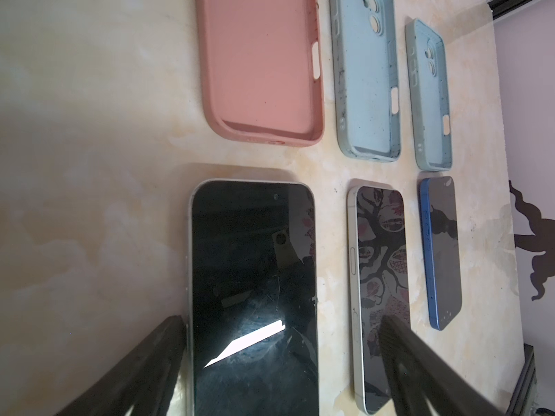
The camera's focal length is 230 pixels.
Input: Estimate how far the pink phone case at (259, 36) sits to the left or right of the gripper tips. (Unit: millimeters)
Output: I'd say 11 millimeters left.
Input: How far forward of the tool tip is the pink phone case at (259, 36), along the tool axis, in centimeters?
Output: 9.3 centimeters.
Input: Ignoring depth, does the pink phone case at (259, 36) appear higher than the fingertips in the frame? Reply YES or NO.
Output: YES.
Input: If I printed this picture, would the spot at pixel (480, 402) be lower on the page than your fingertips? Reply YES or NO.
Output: YES.
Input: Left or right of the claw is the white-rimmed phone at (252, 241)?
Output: That's left.
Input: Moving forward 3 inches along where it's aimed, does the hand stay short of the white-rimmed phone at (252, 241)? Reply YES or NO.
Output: NO
